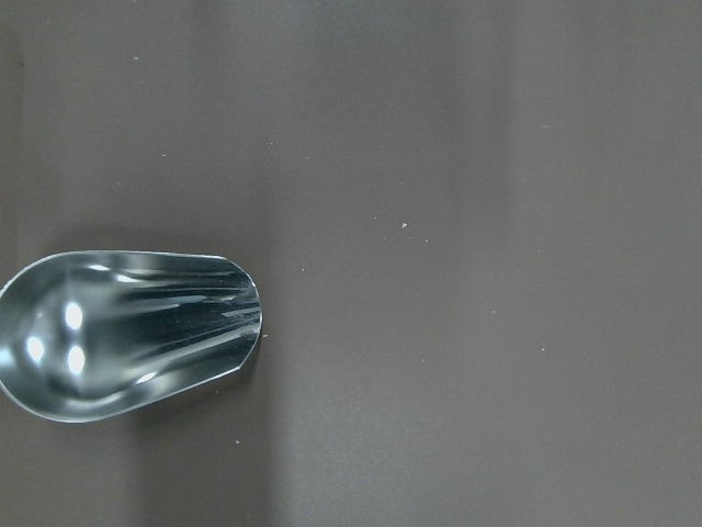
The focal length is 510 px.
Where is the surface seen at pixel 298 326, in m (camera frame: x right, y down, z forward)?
(-0.035, 0.042, 0.328)

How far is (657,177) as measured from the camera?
32.4cm

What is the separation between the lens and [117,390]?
30.2cm

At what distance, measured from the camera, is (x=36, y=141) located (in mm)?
325

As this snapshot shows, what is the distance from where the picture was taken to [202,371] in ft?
1.020

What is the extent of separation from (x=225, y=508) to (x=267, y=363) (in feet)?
0.326

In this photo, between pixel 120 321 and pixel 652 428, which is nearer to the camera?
pixel 120 321

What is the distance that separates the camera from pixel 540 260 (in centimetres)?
32.6

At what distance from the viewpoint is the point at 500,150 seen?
32.4 centimetres

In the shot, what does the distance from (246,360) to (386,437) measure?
104mm

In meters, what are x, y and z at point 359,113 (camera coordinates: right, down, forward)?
(0.004, -0.095, 0.324)

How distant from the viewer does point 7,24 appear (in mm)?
323

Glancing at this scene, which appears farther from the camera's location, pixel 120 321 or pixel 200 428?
pixel 200 428

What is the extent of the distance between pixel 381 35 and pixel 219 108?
0.113m

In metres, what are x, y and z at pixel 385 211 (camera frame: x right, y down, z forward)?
(0.021, -0.032, 0.326)

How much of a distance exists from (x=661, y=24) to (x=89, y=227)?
1.276ft

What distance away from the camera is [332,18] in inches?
12.70

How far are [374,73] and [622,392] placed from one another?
0.261 metres

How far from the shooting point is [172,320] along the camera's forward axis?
313 millimetres

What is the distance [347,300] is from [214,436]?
4.89 inches
